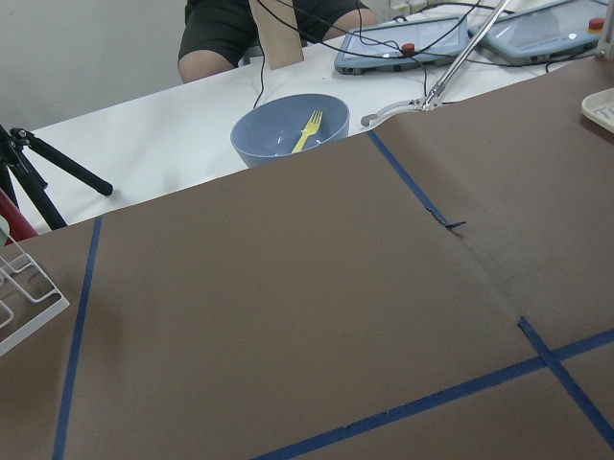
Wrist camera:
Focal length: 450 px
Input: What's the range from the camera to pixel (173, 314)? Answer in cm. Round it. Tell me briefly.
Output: The estimated depth of pixel (173, 314) from the camera is 46 centimeters.
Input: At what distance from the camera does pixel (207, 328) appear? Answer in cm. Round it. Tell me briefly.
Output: From where the picture was taken, pixel (207, 328) is about 43 centimeters away.
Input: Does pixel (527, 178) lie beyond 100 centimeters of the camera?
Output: No.
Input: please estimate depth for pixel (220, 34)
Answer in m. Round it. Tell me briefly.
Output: From the viewpoint of this photo, pixel (220, 34) is 1.27 meters away.
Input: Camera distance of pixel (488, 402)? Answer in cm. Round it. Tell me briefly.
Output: The distance from the camera to pixel (488, 402) is 33 centimeters.
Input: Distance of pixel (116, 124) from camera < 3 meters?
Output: Yes.
